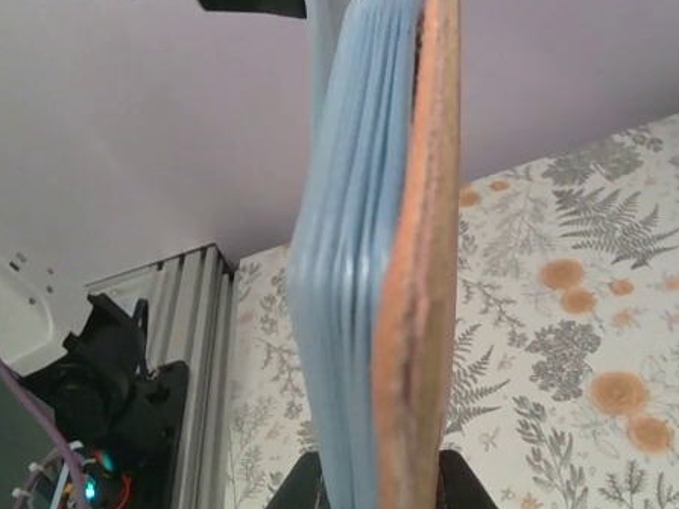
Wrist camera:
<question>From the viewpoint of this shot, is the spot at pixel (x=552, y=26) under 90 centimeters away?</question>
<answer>yes</answer>
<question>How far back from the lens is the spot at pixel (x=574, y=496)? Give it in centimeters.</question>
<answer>Approximately 42.5 centimeters.</answer>
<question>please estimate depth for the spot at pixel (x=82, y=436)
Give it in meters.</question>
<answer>Its depth is about 0.523 meters.</answer>
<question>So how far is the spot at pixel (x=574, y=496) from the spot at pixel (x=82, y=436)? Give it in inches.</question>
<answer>Estimated: 14.6 inches.</answer>
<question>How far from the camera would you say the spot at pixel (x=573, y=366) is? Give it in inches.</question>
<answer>Around 20.0 inches.</answer>
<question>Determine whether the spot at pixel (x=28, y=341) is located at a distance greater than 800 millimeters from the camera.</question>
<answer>no</answer>
